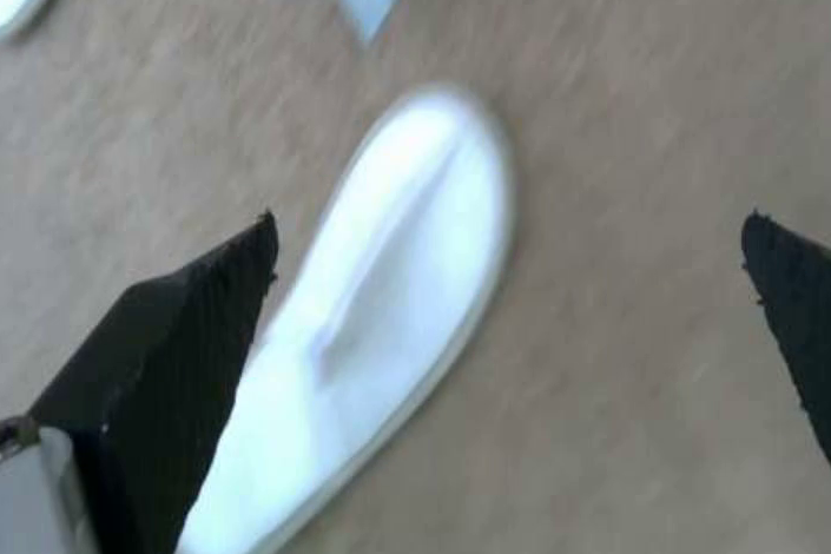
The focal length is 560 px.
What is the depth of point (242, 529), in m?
0.317
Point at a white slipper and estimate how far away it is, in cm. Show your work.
Pixel: (393, 289)
Edges: (280, 310), (431, 389)
Span in the image = √((431 − 280)² + (389 − 310)²) = 170 px
Actual span ≈ 9.8 cm
Distance = focal length × actual span / span in the image = 560 × 9.8 / 170 = 32.3 cm
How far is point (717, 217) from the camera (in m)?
0.268
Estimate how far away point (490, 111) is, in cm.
31.5
